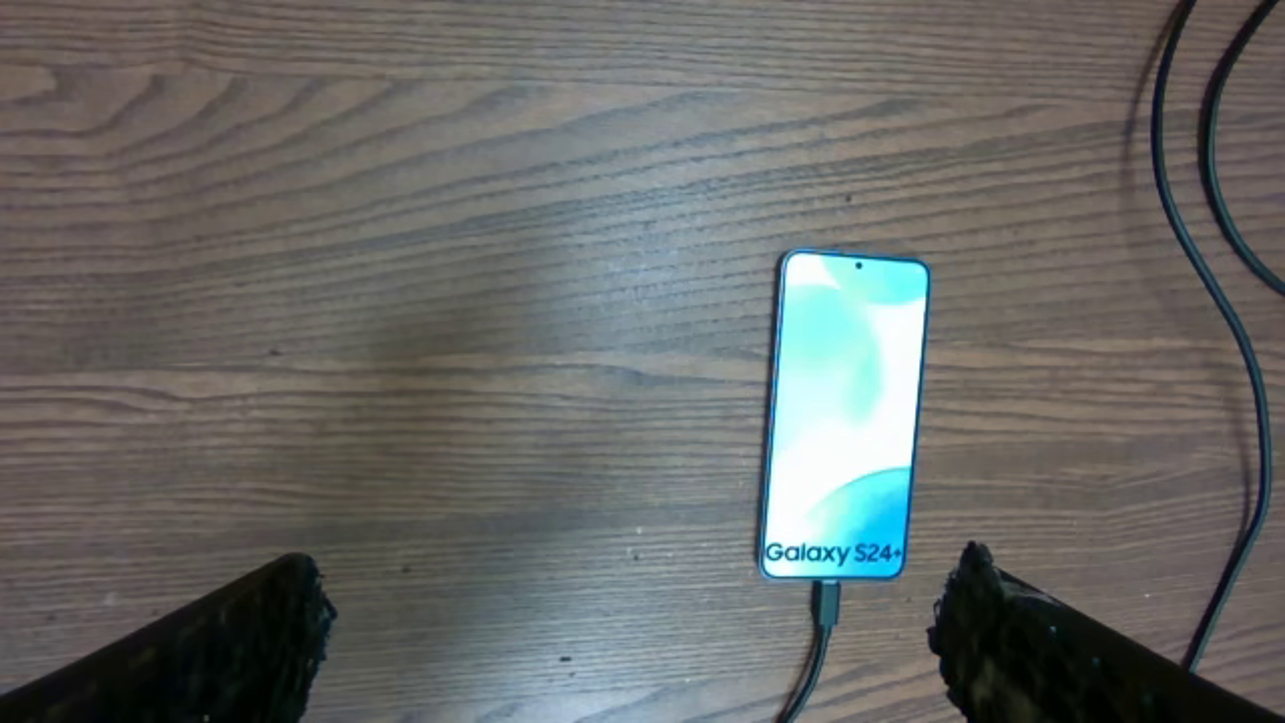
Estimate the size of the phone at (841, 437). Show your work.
Actual size ~ 15.6 cm
Edge pixels: (831, 578), (856, 255)
Size in pixels = sqrt((856 - 831)**2 + (578 - 255)**2) = 324 px
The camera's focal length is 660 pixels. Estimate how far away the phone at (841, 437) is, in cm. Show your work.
Depth = focal length * actual size / size in pixels = 660 * 15.6 / 324 = 31.8 cm
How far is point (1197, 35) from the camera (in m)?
0.34
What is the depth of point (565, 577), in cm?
30.5
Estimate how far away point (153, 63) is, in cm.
26.5
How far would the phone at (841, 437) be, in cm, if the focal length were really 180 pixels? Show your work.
Depth = focal length * actual size / size in pixels = 180 * 15.6 / 324 = 8.7 cm
